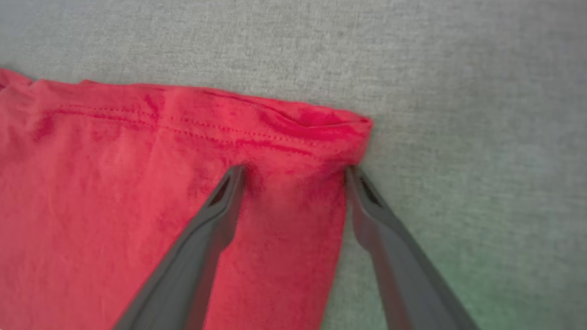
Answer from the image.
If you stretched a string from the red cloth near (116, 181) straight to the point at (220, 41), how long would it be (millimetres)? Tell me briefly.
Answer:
Around 87 millimetres.
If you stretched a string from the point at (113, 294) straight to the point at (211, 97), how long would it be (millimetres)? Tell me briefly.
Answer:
Around 106 millimetres.
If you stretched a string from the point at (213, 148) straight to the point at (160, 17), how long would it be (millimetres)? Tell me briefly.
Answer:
Around 87 millimetres.
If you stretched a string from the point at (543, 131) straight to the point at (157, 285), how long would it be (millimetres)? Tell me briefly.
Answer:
Around 132 millimetres.
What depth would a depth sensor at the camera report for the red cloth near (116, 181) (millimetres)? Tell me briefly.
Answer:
Roughly 123 millimetres.
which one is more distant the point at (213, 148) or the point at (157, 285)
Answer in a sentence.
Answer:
I'd go with the point at (213, 148).
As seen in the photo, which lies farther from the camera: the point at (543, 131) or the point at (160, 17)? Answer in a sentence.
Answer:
The point at (160, 17) is deeper.
